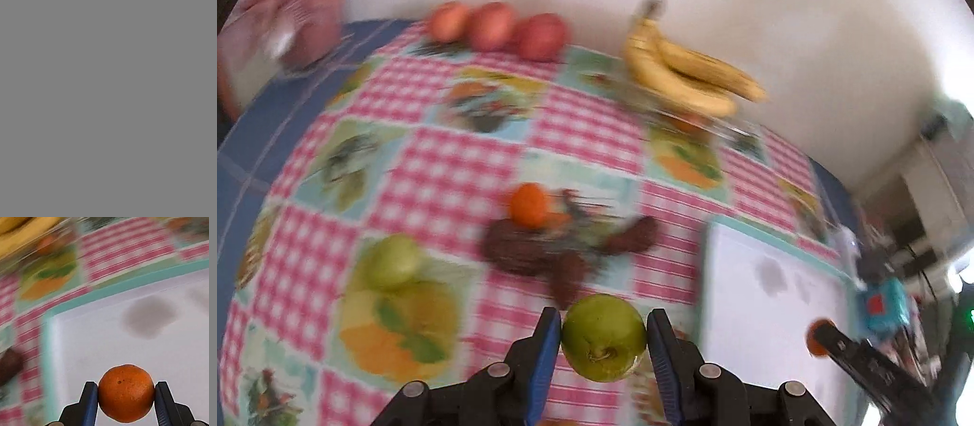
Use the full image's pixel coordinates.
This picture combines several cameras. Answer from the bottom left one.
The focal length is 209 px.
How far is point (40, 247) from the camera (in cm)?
28.4
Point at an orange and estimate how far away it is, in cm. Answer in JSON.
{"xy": [126, 393], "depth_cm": 11.3}
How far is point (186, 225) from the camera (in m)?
0.272
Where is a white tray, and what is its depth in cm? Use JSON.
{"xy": [193, 338], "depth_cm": 20.4}
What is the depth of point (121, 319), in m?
0.232
